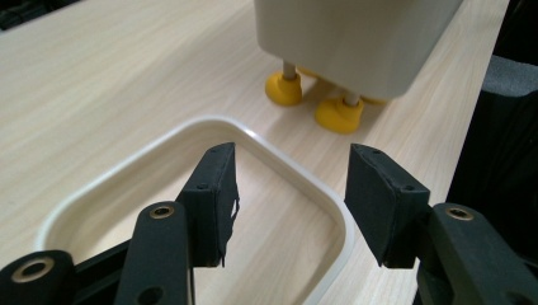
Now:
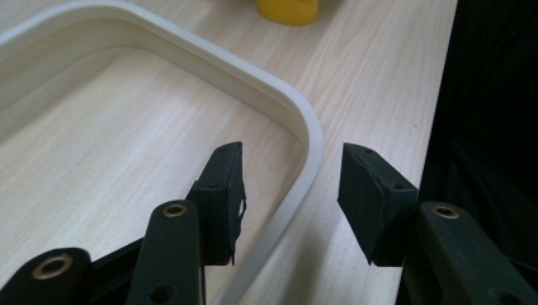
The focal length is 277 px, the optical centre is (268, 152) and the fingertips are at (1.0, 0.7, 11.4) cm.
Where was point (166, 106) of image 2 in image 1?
[248, 188]
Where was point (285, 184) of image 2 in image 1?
[327, 256]
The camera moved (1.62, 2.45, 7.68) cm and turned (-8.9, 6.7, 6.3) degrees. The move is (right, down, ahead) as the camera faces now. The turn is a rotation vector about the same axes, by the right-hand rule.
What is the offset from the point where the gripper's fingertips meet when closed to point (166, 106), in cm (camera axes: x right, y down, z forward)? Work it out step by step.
Match in image 1: (248, 188)
Lens distortion: small
With the camera's turn undone = (248, 188) rotated by (8.9, -6.7, -6.3) degrees = (217, 149)
Disparity in x = 217 − 166 = 51 px
Pixels from centre = 217 − 268 = -51 px
Depth = (focal length × move right − pixels from centre × move ahead) / disparity = (277 × 1.62 − (-51) × 7.68) / 51 = (448.74 − (-391.68)) / 51 = 840.42 / 51 = 16.5 cm
Right of the camera = (x − centre x) × depth / focal length = (166 − 268) × 16.5 / 277 = -6.1 cm
Down from the camera = (y − centre y) × depth / focal length = (106 − 152) × 16.5 / 277 = -2.7 cm
From the fingertips = (right, down, depth) − fingertips = (-6.1, -2.7, 16.5) − (1.0, 0.7, 11.4) = (-7.1, -3.4, 5.1) cm
Between the fingers? no
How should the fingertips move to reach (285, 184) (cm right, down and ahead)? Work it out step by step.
Match in image 1: (327, 256)
Lens distortion: small
With the camera's turn undone = (327, 256) rotated by (8.9, -6.7, -6.3) degrees = (300, 203)
Disparity in y = 203 − 184 = 19 px
Pixels from centre = 203 − 152 = 51 px
Depth = (focal length × move down − pixels from centre × move ahead) / disparity = (277 × 2.45 − 51 × 7.68) / 19 = (678.65 − 391.68) / 19 = 286.97 / 19 = 15.1 cm
Right of the camera = (x − centre x) × depth / focal length = (285 − 268) × 15.1 / 277 = 0.9 cm
Down from the camera = (y − centre y) × depth / focal length = (184 − 152) × 15.1 / 277 = 1.7 cm
From the fingertips = (right, down, depth) − fingertips = (0.9, 1.7, 15.1) − (1.0, 0.7, 11.4) = (-0.1, 1.0, 3.7) cm
Between the fingers? no
